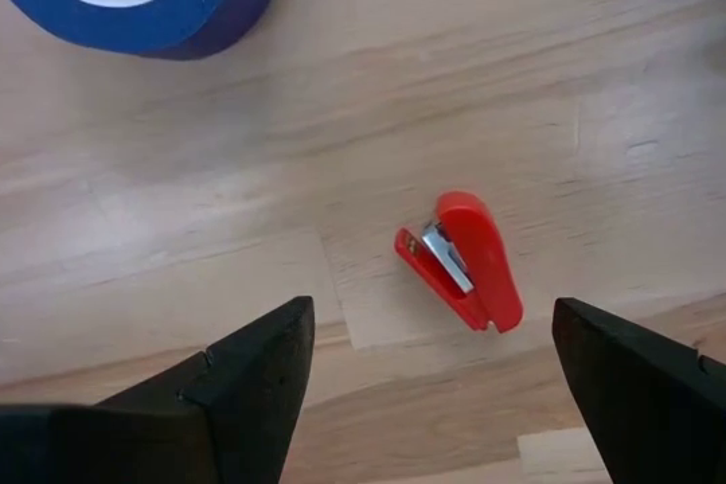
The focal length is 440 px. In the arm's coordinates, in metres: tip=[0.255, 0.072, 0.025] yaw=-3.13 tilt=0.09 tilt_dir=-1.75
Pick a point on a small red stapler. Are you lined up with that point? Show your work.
Small red stapler: pixel (459, 260)
Where the gripper would land: (424, 283)
Error right in the image ≈ 0.008 m
Error up in the image ≈ 0.012 m
Image right, in the arm's axes = (cos(yaw), sin(yaw)) = (cos(-3.13), sin(-3.13)) = (-1.000, -0.012)
Image up, in the arm's axes = (-sin(yaw), cos(yaw)) = (0.012, -1.000)
Move = error right × image right + error up × image up = 0.008 × (-1.000, -0.012) + 0.012 × (0.012, -1.000) = (-0.008, -0.012) m
New position = tip + move = (0.255, 0.072) + (-0.008, -0.012) = (0.247, 0.060) m
Distance to move = √((-0.008)² + (-0.012)²) = 0.014 m
Lined up (within 0.02 m)? 0.014 < 0.02, so yes
